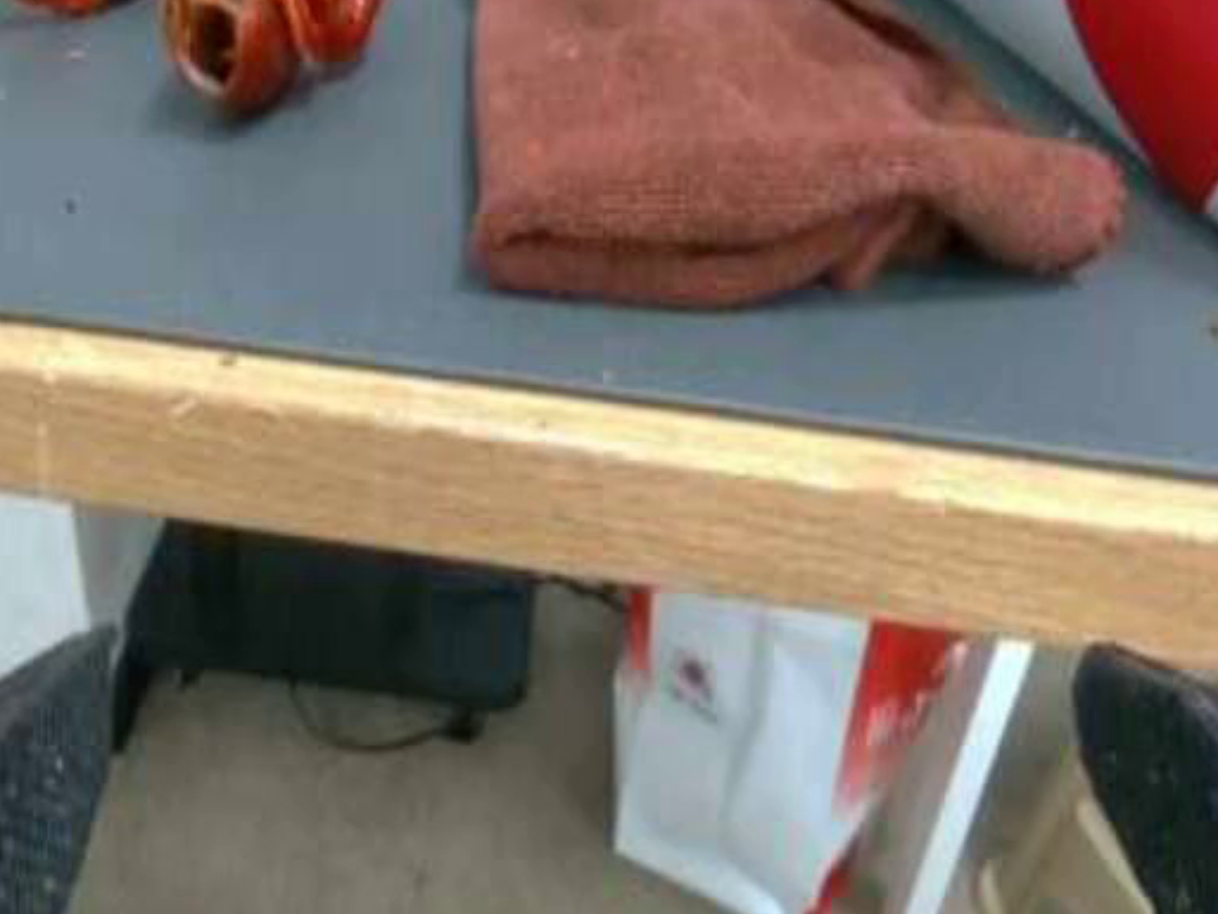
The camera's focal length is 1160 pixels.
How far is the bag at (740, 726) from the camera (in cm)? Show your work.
True size ≈ 24.5 cm
Edges: (619, 668), (882, 794)
Size in the image = √((882 - 619)² + (794 - 668)²) = 292 px
Distance from the camera = focal length × true size / size in the image = 1160 × 24.5 / 292 = 97.3 cm
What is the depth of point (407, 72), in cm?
29.9
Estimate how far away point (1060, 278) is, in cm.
24.9
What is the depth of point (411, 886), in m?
1.044
